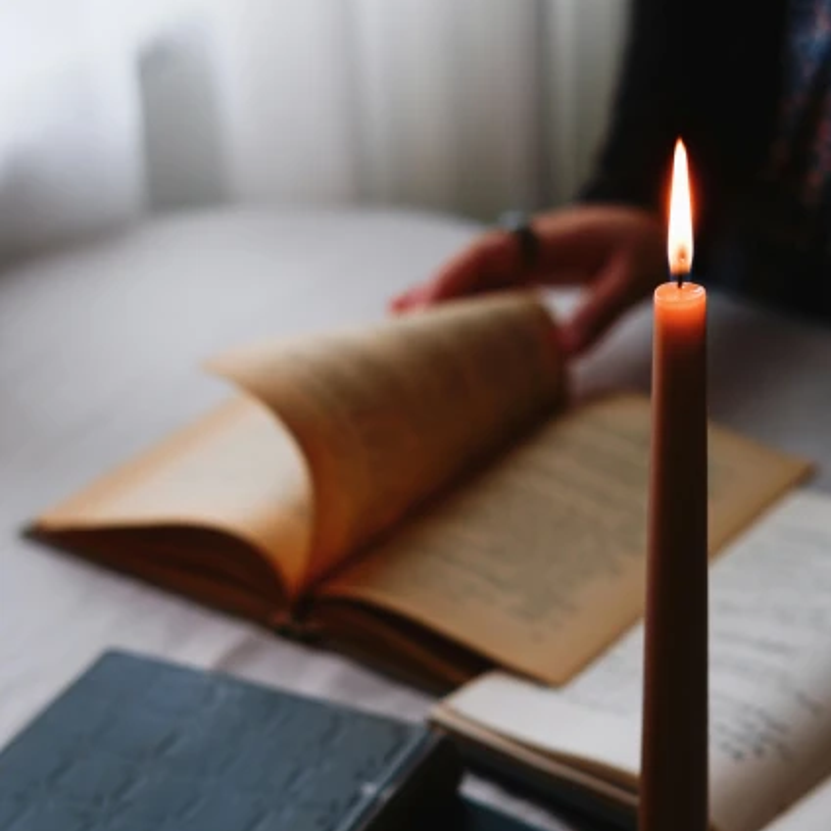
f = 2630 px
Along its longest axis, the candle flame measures 1.5 inches.
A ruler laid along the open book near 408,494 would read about 12.7 inches.
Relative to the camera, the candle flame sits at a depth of 29.4 inches.
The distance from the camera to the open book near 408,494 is 43.6 inches.
